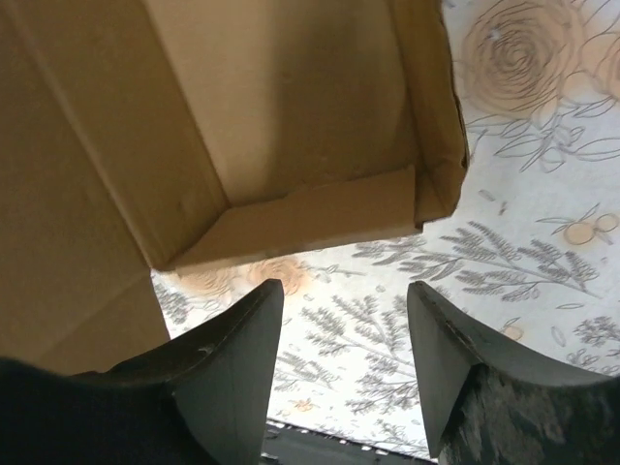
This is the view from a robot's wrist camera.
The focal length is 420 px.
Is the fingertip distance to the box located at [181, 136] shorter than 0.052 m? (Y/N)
N.

